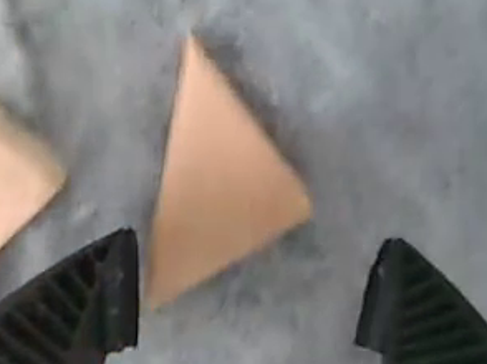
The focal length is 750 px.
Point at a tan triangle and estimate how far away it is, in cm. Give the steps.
Pixel: (231, 196)
Endpoints: (162, 171), (309, 196)
Size in the image = √((309 − 162)² + (196 − 171)²) = 149 px
Real size ≈ 2.4 cm
Distance from the camera = focal length × real size / size in the image = 750 × 2.4 / 149 = 12.1 cm
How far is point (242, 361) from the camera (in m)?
0.143
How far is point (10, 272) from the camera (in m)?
0.132
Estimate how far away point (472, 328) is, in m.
0.101
